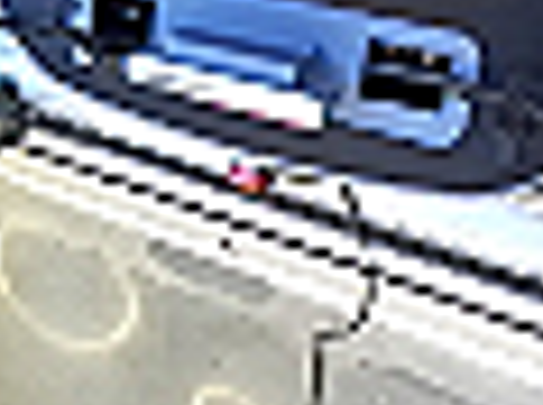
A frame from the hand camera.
Q1. Please compare the spot at (437, 32) and the spot at (253, 225) and say which is nearer to the camera.
A1. spot at (437, 32)

Q2. Could you estimate how far the spot at (372, 96) is from the camera in centimeters? Just the number.
A2. 42.6

Q3. Pick the nearer of the spot at (124, 69) and the spot at (492, 308).
A3. spot at (124, 69)

Q4. Checking: how far is the spot at (234, 124) from the spot at (492, 308) in centimeters? Just the number.
A4. 39.4

